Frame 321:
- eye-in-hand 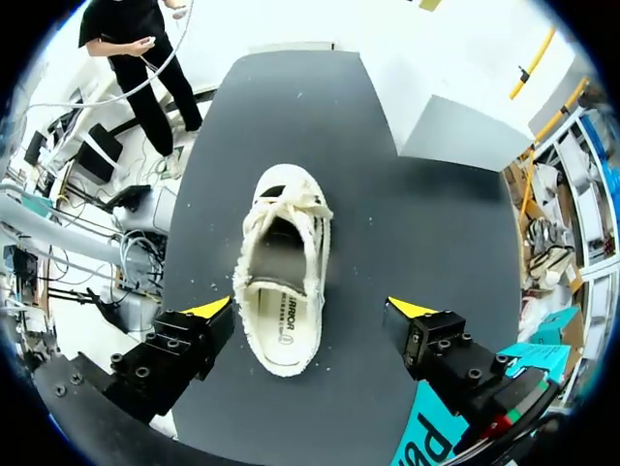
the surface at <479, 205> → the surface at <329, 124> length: 32.1 cm
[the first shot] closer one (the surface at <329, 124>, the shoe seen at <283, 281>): the shoe seen at <283, 281>
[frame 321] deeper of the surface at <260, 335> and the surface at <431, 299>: the surface at <431, 299>
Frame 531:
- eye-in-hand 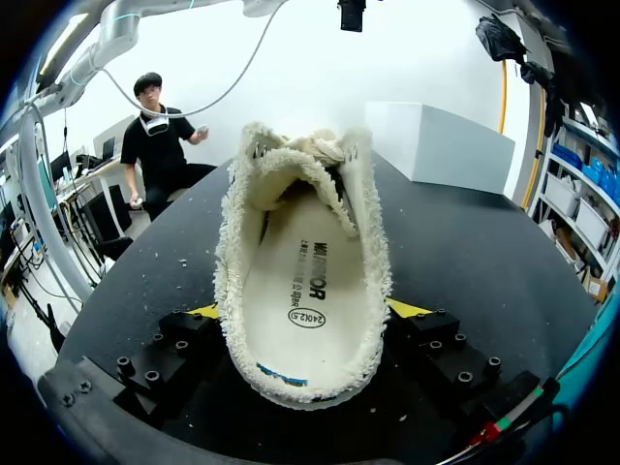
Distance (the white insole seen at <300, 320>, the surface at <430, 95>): 181.6 cm
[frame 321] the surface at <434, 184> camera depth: 29.7 cm
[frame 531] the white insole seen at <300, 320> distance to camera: 8.9 cm
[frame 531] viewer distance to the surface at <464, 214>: 23.3 cm
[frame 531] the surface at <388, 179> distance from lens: 32.4 cm
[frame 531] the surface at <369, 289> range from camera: 7.9 cm
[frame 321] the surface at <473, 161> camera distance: 29.4 cm
